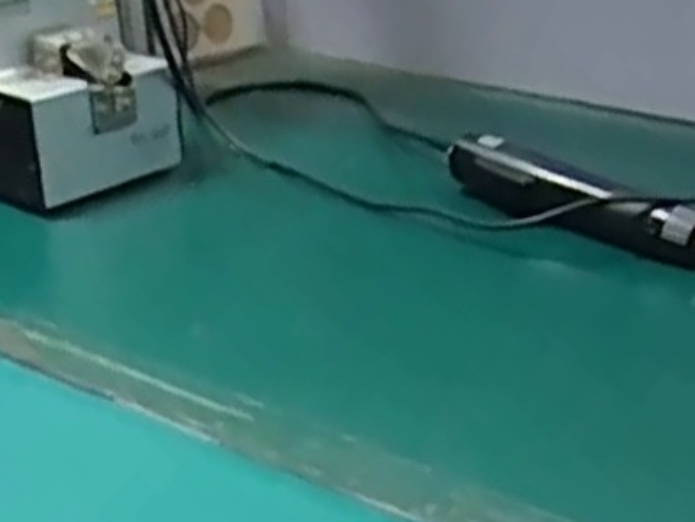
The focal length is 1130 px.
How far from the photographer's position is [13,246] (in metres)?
0.787

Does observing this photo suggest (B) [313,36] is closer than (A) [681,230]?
No

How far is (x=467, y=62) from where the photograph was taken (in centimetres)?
117.3

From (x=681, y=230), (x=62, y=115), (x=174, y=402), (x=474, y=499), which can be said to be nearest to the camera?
(x=474, y=499)

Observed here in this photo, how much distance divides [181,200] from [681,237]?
369 mm

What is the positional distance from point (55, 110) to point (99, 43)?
0.229 ft

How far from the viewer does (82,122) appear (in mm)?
776

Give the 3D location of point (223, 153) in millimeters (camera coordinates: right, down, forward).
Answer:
(-96, -83, 893)

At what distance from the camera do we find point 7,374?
1.840 feet

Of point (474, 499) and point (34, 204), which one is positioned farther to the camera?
point (34, 204)

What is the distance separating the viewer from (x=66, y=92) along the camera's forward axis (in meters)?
0.765

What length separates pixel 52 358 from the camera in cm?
59.0

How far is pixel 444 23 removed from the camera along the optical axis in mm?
1143

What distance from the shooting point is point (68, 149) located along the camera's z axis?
2.529 feet

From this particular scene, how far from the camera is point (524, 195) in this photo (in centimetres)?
76.3

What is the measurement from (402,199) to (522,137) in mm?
216

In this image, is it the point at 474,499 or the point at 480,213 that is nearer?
the point at 474,499

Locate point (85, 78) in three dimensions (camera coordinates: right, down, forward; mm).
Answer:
(-176, -122, 784)

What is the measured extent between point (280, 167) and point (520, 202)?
0.193 m

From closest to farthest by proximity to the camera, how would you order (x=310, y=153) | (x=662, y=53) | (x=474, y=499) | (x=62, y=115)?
(x=474, y=499)
(x=62, y=115)
(x=310, y=153)
(x=662, y=53)

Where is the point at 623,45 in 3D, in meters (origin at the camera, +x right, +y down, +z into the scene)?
(0.247, -0.193, 1.010)

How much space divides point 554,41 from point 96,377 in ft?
2.125

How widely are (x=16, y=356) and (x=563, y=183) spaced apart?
364 millimetres
